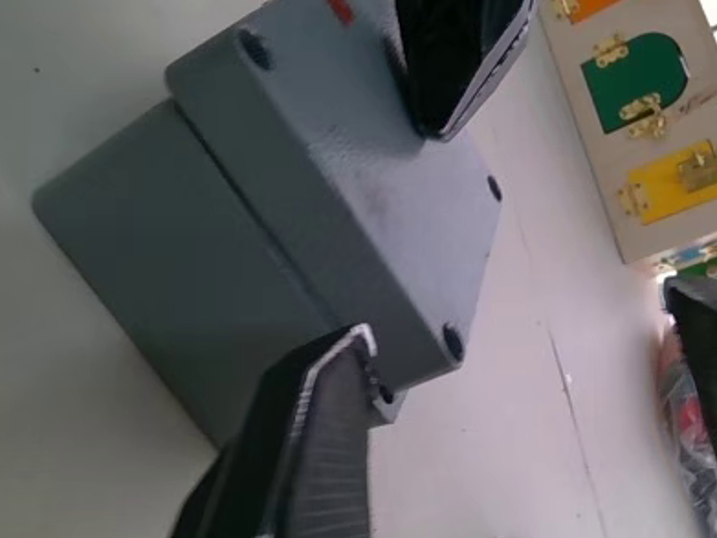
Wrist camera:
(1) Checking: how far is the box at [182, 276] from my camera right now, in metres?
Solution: 0.124
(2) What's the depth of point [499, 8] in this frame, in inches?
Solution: 5.7
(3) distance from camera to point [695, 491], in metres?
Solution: 0.486
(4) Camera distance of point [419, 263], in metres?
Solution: 0.129
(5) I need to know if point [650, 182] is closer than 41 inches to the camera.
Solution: yes
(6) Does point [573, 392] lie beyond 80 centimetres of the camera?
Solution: no
